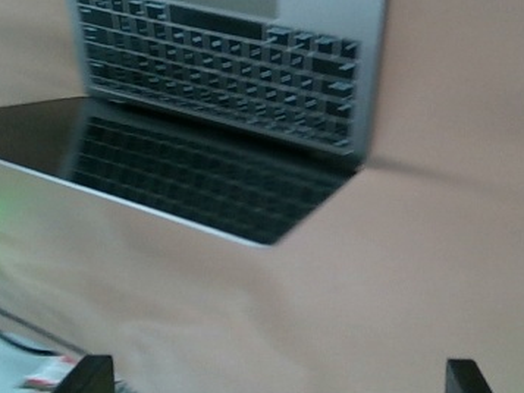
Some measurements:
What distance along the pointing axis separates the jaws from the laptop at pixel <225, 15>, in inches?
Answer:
12.9
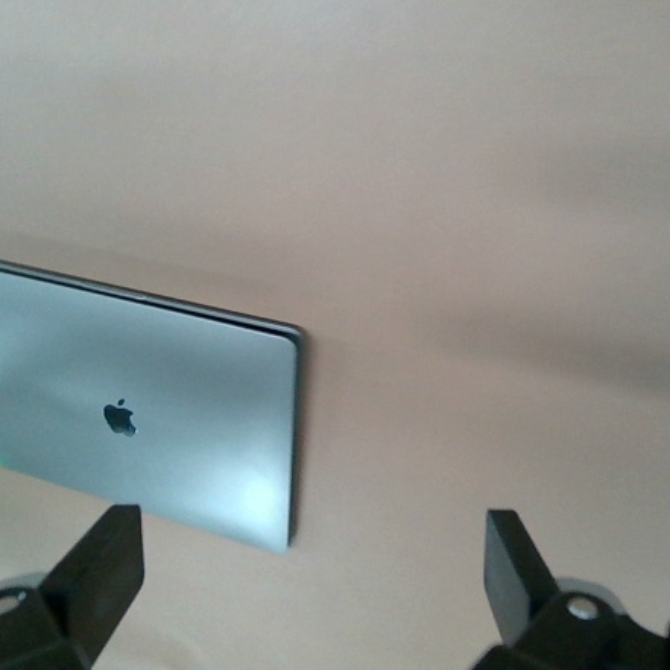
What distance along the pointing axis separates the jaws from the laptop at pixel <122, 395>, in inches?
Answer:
12.2
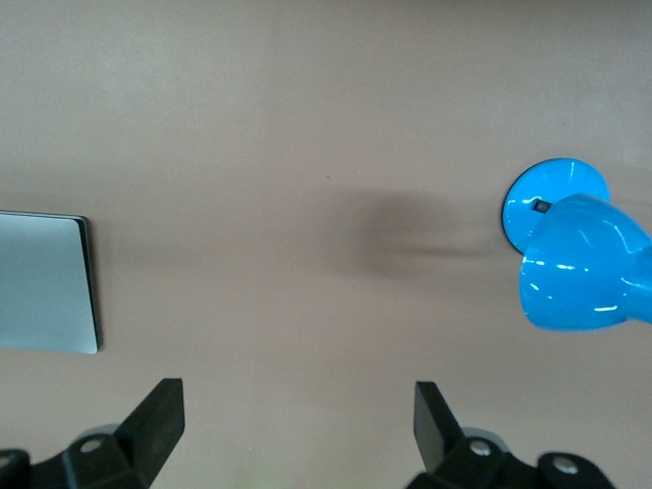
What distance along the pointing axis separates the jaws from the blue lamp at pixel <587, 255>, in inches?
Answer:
5.5
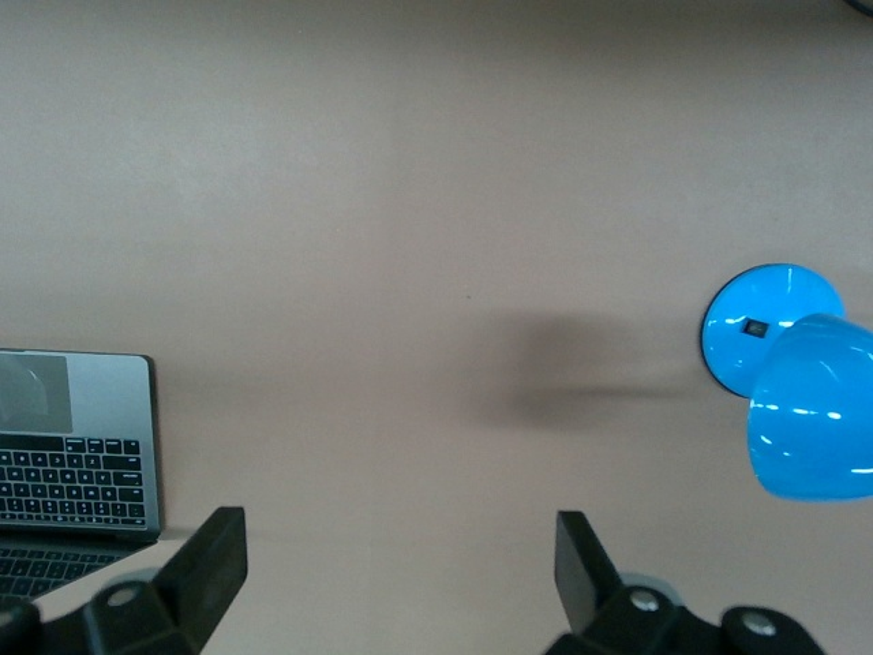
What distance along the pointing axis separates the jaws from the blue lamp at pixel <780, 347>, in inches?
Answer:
6.1
